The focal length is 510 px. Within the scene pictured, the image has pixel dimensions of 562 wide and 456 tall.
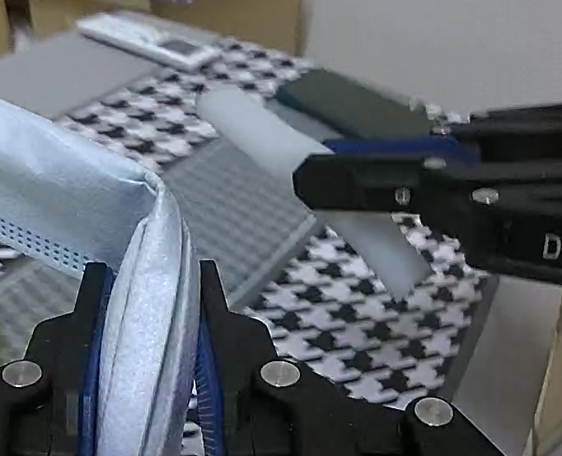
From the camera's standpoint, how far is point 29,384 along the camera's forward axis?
0.075 meters

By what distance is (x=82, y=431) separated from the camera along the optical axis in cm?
7.4

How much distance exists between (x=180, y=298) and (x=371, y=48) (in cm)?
118.6

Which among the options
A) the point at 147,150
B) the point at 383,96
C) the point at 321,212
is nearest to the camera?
the point at 321,212

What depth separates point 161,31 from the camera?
53.1 centimetres

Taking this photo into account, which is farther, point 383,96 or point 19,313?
point 383,96

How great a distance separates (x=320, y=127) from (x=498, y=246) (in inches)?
13.08

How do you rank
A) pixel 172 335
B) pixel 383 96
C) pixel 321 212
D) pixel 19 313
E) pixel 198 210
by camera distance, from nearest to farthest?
pixel 172 335
pixel 321 212
pixel 19 313
pixel 198 210
pixel 383 96

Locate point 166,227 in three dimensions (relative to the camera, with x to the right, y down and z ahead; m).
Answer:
(-0.024, 0.000, 0.107)

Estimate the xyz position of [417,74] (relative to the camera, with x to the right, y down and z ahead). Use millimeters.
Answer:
(340, -349, 1156)

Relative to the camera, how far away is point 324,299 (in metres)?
0.297

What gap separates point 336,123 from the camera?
43.5 cm

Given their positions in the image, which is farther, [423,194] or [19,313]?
[19,313]

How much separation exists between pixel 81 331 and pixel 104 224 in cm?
3.0

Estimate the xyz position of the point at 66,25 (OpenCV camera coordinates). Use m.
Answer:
(-0.405, -0.389, 0.860)

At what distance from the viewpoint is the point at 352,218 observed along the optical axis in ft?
0.613

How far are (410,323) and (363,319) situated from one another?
0.029 metres

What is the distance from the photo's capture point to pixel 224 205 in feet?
1.133

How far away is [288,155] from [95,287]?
10.0cm

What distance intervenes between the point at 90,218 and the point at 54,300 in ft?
0.580

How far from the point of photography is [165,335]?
0.302 feet

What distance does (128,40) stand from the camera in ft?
1.682

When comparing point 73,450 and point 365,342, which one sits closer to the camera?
point 73,450
